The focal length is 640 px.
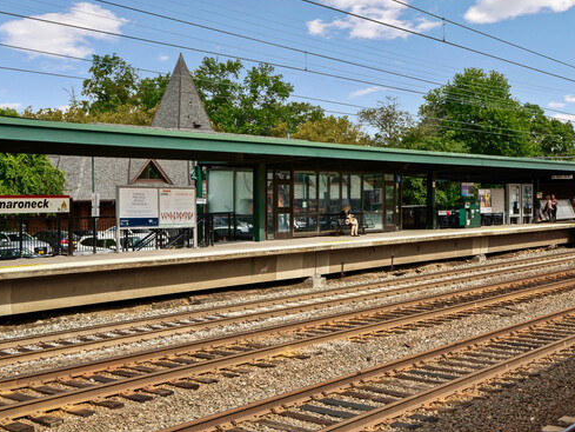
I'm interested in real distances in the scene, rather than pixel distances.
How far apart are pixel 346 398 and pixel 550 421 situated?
219 cm

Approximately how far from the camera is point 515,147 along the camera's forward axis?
70.5 metres

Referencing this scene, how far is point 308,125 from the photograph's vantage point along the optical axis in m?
64.6

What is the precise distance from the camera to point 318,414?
265 inches

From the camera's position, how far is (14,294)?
1282 centimetres

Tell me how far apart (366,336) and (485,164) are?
16249mm

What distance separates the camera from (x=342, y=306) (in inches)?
554

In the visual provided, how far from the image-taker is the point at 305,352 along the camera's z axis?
9669 millimetres

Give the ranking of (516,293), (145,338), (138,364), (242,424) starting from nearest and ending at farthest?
(242,424)
(138,364)
(145,338)
(516,293)

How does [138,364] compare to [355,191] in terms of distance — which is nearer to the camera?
[138,364]

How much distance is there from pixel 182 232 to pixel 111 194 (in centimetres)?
3019

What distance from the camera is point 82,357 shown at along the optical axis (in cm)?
975

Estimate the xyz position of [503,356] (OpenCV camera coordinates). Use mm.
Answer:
(3127, 2022, 9154)

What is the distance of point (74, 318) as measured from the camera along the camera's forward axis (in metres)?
13.5

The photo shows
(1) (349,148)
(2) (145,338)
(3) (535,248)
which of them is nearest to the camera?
(2) (145,338)

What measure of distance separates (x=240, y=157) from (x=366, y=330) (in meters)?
8.92

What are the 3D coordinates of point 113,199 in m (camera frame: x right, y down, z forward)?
(-12.28, -1.16, 45.64)

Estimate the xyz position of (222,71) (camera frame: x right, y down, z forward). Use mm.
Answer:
(-7912, -17731, 78861)

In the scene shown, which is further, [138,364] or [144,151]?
[144,151]

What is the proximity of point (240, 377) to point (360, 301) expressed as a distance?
6774 mm

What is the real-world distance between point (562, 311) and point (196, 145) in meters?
9.21

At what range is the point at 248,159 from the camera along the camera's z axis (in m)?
19.3

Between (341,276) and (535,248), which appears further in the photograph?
(535,248)
